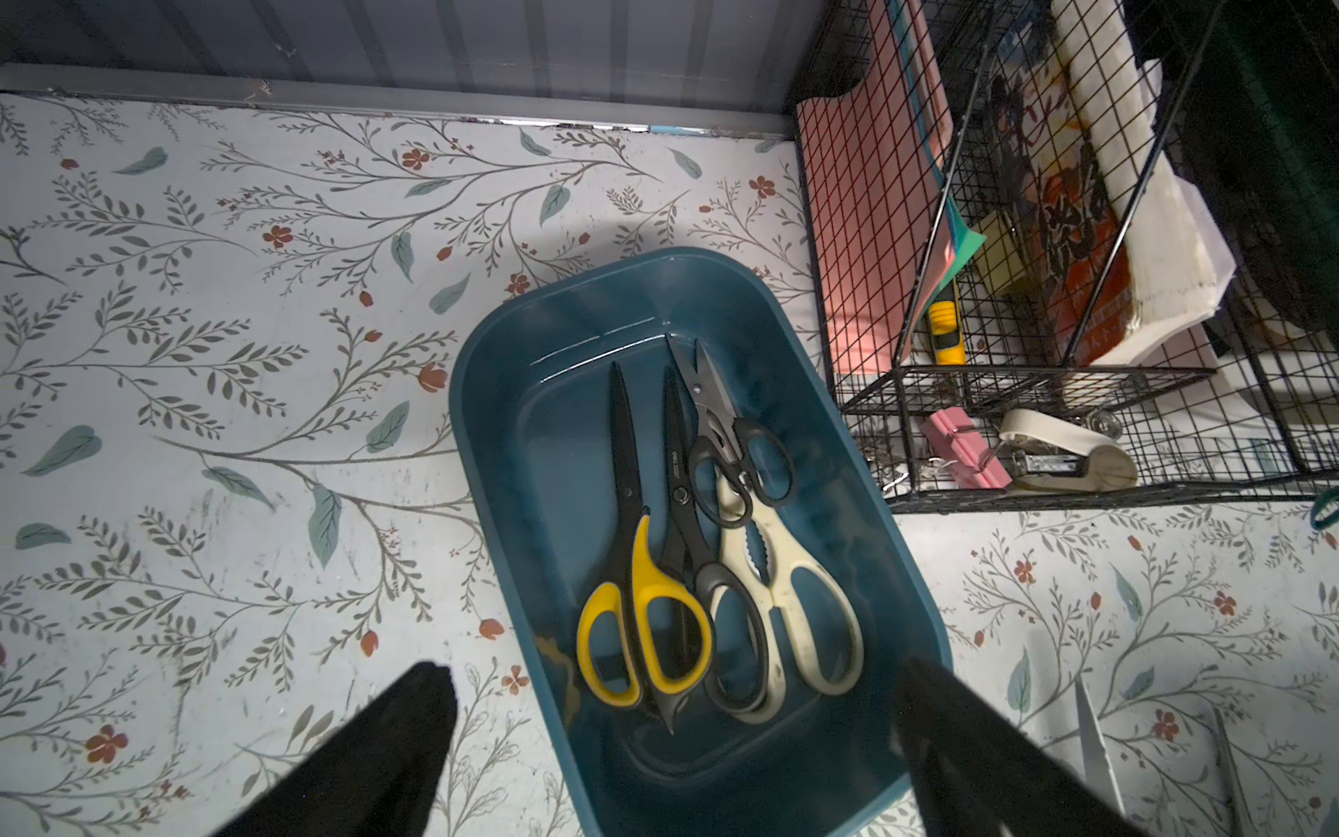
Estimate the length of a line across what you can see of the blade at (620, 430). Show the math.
Real span: about 8.8 cm
Endpoints: (613, 363), (631, 518)
Span in the image = sqrt((631 - 613)^2 + (518 - 363)^2) = 156 px
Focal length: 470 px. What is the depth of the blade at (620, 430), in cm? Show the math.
Depth = focal length * real span / span in the image = 470 * 8.8 / 156 = 26.5 cm
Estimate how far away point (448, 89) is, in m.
0.364
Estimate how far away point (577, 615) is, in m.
0.245
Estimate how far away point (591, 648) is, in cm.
24.2
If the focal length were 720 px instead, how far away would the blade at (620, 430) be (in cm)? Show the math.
Depth = focal length * real span / span in the image = 720 * 8.8 / 156 = 40.6 cm
